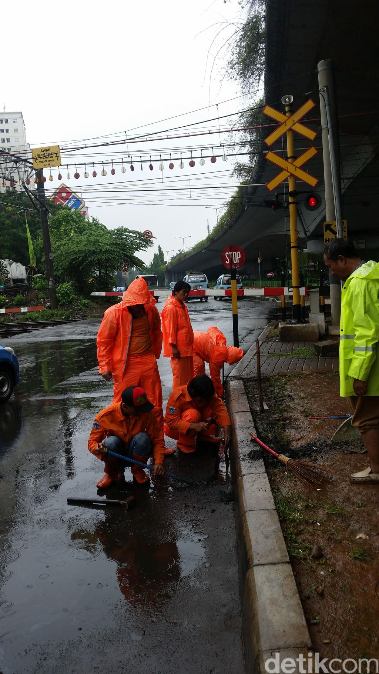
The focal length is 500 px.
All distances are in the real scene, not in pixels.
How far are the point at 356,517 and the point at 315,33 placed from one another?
11454 mm

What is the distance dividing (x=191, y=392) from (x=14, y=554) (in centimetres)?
204

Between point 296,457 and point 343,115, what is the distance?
1399 centimetres

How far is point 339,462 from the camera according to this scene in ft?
12.9

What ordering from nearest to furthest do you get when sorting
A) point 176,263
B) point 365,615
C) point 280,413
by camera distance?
1. point 365,615
2. point 280,413
3. point 176,263

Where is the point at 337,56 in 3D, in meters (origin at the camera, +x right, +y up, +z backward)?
(3.64, 6.88, -12.36)

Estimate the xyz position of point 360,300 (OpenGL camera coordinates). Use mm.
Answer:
(1125, 240, -3307)

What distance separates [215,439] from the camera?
5.27 metres

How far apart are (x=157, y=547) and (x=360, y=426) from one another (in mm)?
1619

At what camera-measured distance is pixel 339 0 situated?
979cm

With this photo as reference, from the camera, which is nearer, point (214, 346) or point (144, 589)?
point (144, 589)

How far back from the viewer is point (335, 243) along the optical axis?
3.69 metres

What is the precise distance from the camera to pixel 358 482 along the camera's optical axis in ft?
11.4

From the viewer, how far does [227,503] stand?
398 centimetres

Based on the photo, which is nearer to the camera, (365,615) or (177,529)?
(365,615)

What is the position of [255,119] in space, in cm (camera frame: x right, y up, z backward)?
(262, 859, -1984)

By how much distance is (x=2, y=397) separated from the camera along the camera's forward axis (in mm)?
8125

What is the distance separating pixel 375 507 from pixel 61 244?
33.6 meters

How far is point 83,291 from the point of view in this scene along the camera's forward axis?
3166 cm

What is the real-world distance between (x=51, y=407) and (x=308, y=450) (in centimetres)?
446

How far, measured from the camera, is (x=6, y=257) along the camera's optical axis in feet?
170

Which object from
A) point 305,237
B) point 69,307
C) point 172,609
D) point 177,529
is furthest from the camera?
point 305,237

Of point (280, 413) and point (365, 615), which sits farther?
point (280, 413)
